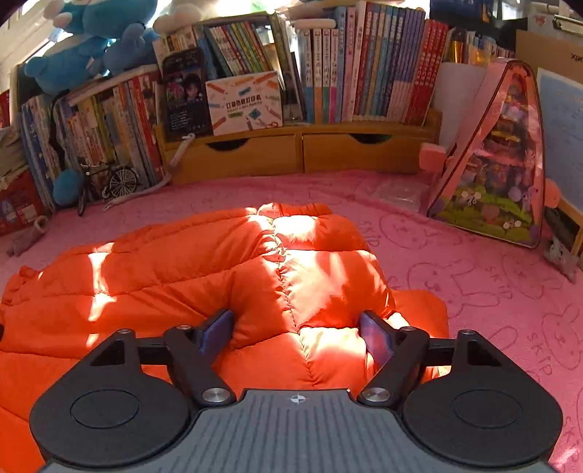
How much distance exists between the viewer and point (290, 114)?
41.8cm

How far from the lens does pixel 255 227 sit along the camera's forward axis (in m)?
0.157

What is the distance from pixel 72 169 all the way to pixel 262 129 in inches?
16.62

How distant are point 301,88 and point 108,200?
43.3cm

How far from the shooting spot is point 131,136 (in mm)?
425

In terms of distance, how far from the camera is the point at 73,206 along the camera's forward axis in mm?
451

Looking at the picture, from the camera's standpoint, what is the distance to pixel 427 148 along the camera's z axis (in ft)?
1.083

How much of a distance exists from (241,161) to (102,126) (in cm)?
31.7

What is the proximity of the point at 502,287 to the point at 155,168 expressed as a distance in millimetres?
568

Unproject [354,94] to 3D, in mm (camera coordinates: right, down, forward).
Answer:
(96, -264, 400)

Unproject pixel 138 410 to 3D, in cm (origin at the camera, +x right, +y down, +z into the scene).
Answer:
(-3.5, 3.5, 4.4)

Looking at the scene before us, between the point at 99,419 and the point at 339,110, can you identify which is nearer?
the point at 99,419

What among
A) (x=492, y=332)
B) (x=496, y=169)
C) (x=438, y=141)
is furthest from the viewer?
(x=438, y=141)

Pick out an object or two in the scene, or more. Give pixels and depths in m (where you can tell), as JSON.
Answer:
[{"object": "pink triangular toy case", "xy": [496, 164], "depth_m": 0.260}, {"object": "jacket", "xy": [164, 277]}]

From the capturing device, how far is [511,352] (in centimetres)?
18.4

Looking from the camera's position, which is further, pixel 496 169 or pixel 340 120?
pixel 340 120

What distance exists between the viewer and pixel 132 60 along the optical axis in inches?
13.53

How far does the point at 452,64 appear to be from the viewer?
0.309 meters
